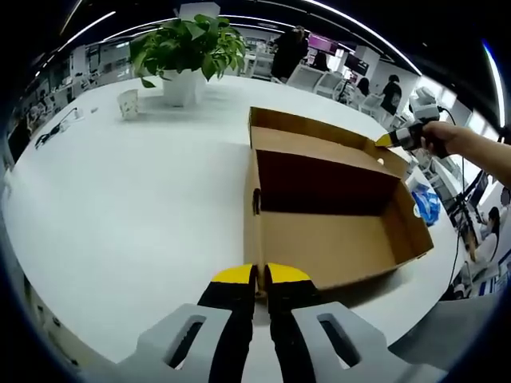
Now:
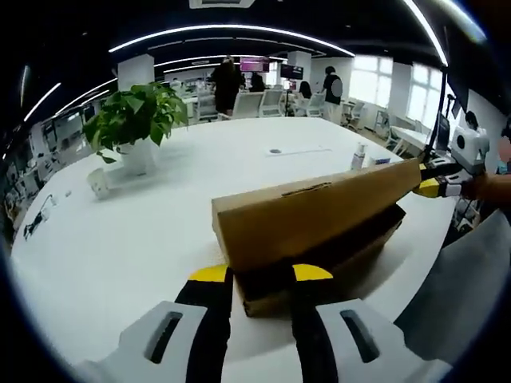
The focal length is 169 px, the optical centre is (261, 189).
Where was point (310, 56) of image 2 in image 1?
[378, 57]
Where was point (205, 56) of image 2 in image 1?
[274, 21]
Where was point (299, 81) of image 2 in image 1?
[360, 76]
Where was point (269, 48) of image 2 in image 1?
[340, 34]
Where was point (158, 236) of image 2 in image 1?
[175, 171]
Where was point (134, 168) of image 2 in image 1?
[172, 99]
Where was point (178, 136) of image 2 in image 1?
[227, 82]
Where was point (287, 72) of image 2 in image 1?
[352, 63]
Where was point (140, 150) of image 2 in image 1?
[185, 81]
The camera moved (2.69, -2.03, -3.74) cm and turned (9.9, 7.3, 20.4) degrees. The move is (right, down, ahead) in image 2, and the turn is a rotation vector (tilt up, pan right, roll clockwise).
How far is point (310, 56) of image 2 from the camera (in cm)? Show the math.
Same point in image 1: (378, 57)
Lens distortion: too large to triangulate
Depth by eye ≈ 497.6 cm
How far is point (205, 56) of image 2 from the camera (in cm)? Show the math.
Same point in image 1: (274, 21)
Lens distortion: too large to triangulate
Depth by eye ≈ 469.9 cm
